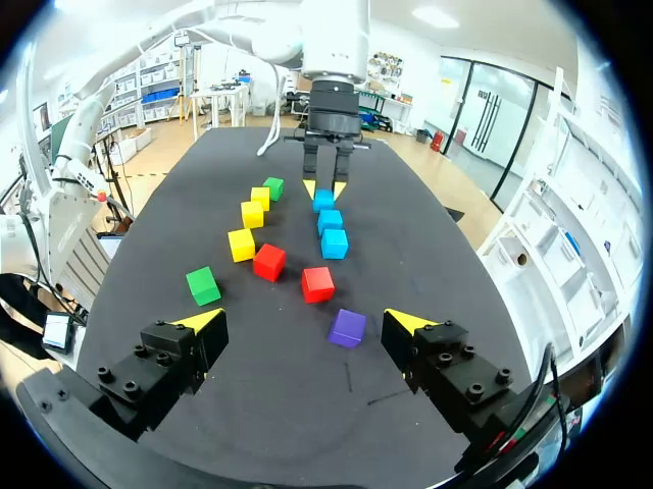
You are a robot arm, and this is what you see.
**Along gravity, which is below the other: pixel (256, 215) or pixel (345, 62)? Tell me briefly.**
It's pixel (256, 215).

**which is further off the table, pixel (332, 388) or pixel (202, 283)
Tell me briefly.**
Pixel (202, 283) is higher.

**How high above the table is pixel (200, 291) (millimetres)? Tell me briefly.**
Its height is 30 mm.

